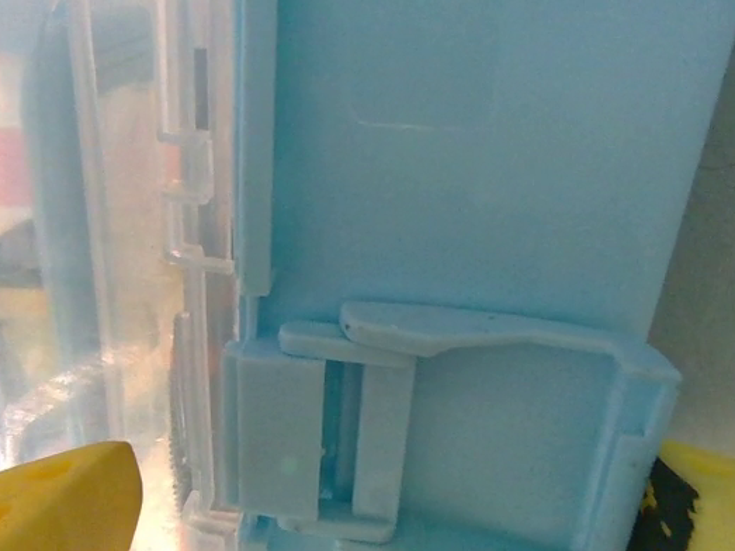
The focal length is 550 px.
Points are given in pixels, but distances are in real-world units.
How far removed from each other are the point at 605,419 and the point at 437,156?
0.045 meters

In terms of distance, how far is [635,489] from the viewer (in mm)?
81

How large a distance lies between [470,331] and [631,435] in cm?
2.8

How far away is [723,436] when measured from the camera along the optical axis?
0.132 metres

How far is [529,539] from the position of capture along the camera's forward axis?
8.8 cm

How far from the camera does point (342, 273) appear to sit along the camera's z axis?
0.081 meters

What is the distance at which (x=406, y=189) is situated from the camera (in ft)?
0.252

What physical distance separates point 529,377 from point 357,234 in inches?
1.28

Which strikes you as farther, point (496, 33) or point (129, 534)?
point (129, 534)

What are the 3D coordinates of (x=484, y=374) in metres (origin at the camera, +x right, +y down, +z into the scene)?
(0.017, 0.014, 0.081)

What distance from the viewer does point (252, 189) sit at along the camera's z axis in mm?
76

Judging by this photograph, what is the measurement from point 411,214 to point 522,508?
0.161 ft

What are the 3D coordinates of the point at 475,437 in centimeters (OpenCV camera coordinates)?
(1.6, 2.5, 8.4)

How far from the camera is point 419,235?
78mm

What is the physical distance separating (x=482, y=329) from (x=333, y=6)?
0.047m

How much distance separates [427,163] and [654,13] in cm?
3.3

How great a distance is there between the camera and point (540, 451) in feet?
0.274

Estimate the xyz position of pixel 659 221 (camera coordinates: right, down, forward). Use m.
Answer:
(0.040, -0.007, 0.075)

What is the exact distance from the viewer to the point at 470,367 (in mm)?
81
